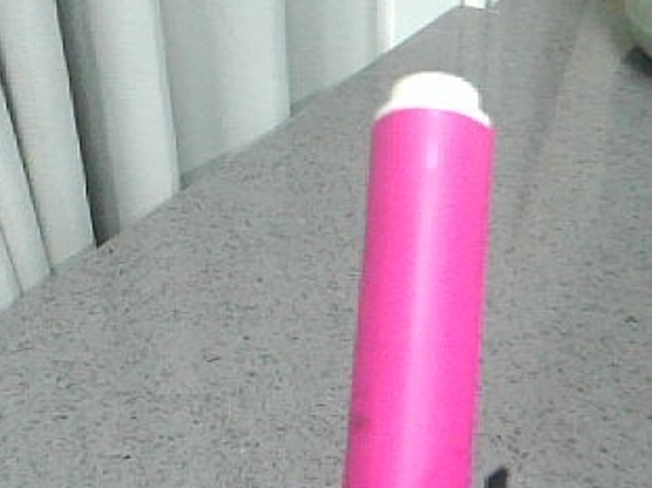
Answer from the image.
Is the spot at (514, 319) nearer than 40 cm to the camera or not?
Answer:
No
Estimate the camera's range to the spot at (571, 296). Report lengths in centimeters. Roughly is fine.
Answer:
Approximately 50 cm
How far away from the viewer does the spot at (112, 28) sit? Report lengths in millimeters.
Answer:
Approximately 551 mm
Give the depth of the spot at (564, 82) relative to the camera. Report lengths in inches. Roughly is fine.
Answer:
Approximately 28 in
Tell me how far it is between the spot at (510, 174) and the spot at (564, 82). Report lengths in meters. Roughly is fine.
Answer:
Approximately 0.13 m
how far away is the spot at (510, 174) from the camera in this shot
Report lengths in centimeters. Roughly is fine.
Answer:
Approximately 60 cm
